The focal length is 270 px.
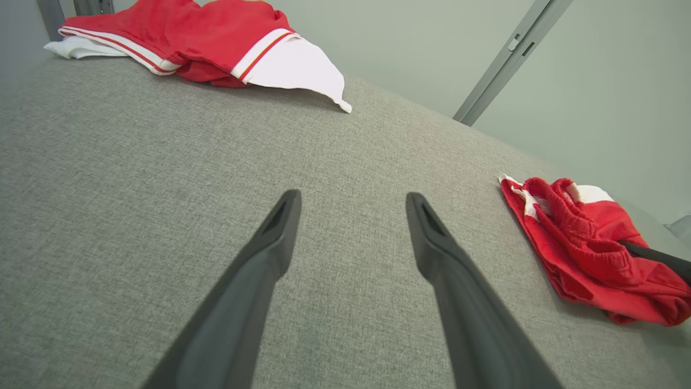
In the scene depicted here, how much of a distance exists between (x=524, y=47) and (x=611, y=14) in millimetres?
191

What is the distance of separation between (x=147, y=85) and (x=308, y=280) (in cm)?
21.6

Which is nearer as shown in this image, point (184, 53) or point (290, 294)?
point (290, 294)

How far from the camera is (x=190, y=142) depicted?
0.195 meters

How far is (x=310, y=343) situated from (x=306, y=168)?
4.97 inches

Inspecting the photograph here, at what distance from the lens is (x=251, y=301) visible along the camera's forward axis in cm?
6.7

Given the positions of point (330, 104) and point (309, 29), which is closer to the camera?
point (330, 104)

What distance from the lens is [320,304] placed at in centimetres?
15.4

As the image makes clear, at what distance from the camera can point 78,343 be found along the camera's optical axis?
10.7 cm

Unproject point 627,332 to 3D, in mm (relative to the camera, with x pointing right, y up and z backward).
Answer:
(253, -130, -217)

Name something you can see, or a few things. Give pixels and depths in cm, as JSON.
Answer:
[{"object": "red shorts", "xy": [589, 243], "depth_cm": 23.1}]

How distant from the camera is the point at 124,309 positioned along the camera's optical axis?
0.121 metres

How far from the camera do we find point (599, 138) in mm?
743

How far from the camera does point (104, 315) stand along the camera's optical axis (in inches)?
4.59

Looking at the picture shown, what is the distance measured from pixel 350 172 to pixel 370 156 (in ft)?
0.119

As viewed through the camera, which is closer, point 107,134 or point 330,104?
point 107,134

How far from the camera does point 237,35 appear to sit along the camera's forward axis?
0.255m

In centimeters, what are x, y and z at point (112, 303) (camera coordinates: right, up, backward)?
(-11.2, -5.6, -12.0)
